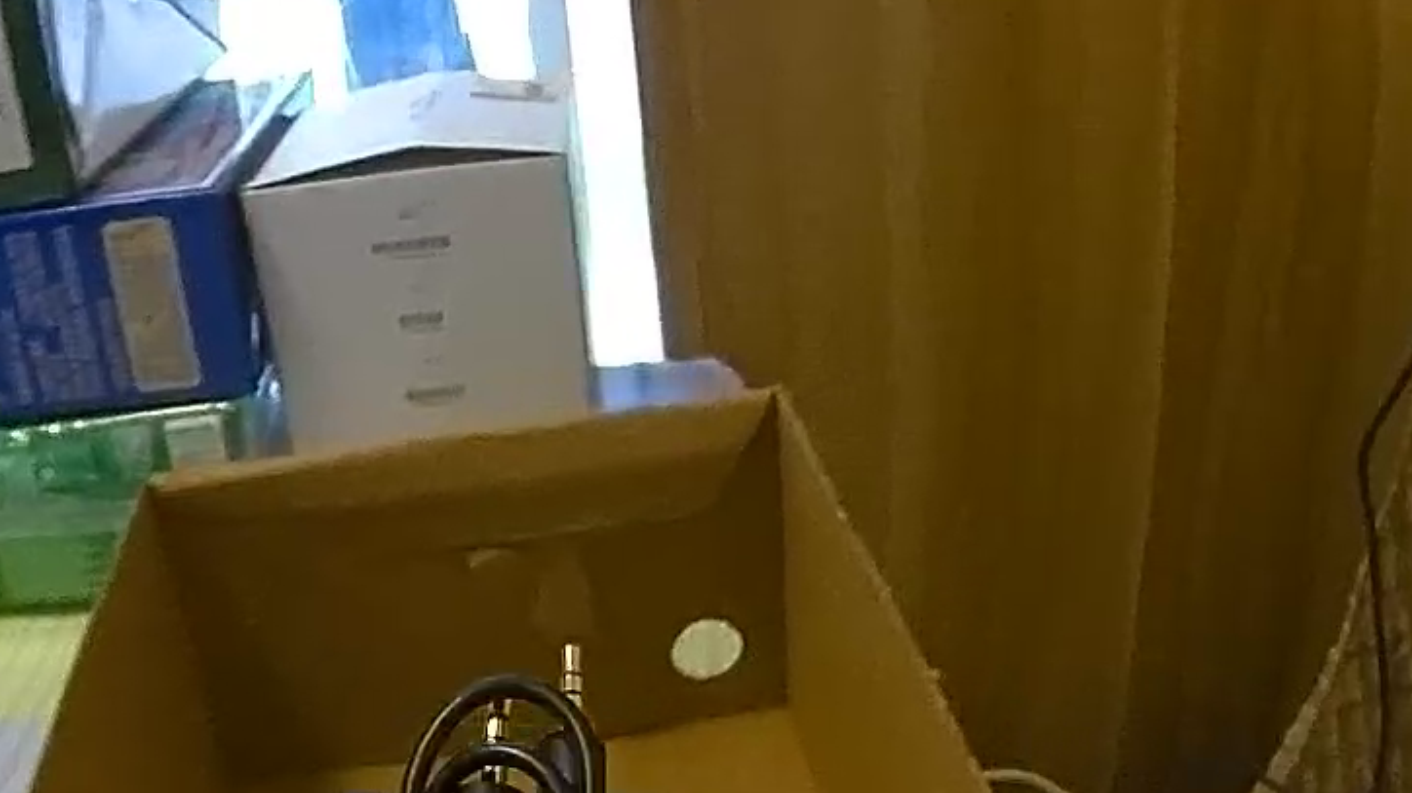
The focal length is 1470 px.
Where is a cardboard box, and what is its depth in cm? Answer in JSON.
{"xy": [408, 213], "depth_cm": 56.9}
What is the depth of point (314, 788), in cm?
51.2
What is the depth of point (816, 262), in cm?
76.6
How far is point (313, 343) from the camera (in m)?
0.59
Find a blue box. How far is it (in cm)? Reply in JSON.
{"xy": [106, 302], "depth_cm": 57.5}
